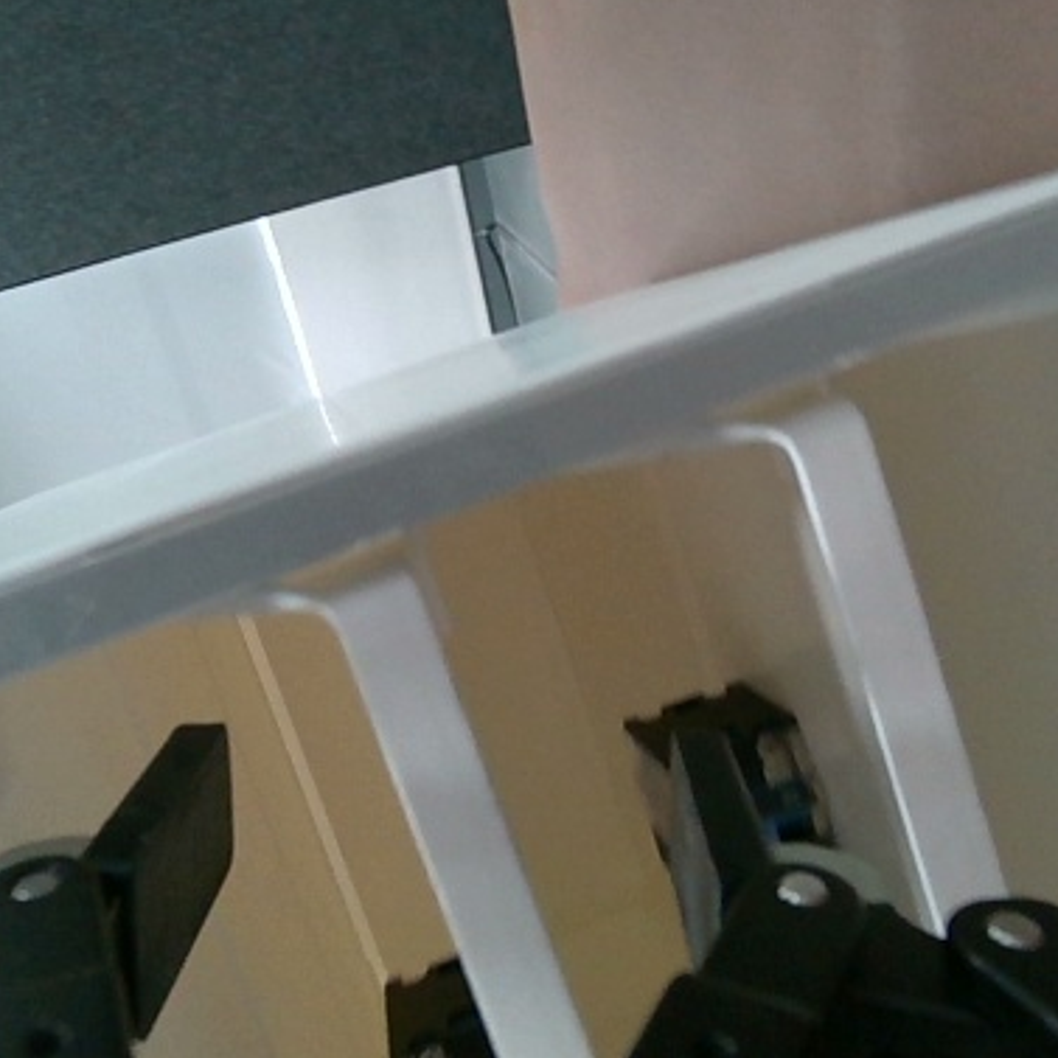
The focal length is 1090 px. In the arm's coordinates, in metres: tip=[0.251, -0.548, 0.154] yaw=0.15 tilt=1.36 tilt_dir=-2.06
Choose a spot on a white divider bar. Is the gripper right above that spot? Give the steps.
White divider bar: at (450, 840)
Where the gripper would land: (829, 662)
Offset right in the picture: about 0.008 m (measured parallel to the ground, though from here the point appears left of the landing spot)
Offset up in the picture: about 0.020 m (measured parallel to the ground, though from here the point appears below the landing spot)
Picture right, in the arm's axes = (cos(yaw), sin(yaw)) = (cos(0.15), sin(0.15)) = (0.989, 0.149)
Picture up, in the arm's axes = (-sin(yaw), cos(yaw)) = (-0.149, 0.989)
Move = offset right * picture right + offset up * picture up = 0.008 * (0.989, 0.149) + 0.020 * (-0.149, 0.989) = (0.005, 0.021) m
Goal = tip + move = (0.251, -0.548) + (0.005, 0.021) = (0.256, -0.527) m
Distance to move = sqrt(0.005^2 + 0.021^2) = 0.022 m
Lined up (within 0.02 m)? 0.022 >= 0.02, so no
